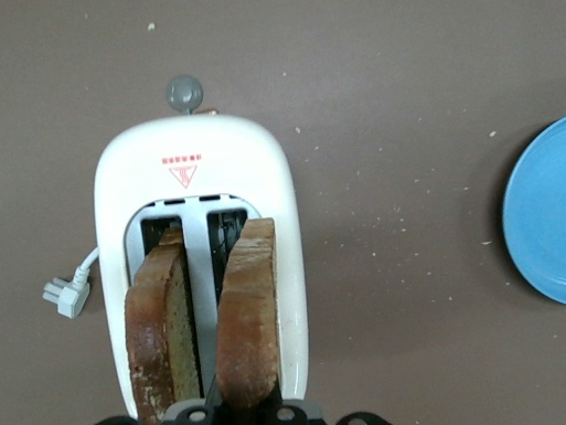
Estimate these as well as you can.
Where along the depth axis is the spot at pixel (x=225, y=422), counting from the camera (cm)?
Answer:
about 12.6 centimeters
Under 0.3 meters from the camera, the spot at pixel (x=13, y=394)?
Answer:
no
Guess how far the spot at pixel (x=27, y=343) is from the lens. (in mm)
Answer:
about 426 millimeters
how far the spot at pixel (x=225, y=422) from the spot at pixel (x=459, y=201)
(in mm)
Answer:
about 375 millimeters
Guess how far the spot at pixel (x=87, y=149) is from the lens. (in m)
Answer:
about 0.410 meters
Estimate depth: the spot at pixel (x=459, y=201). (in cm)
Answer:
about 43.6 centimeters
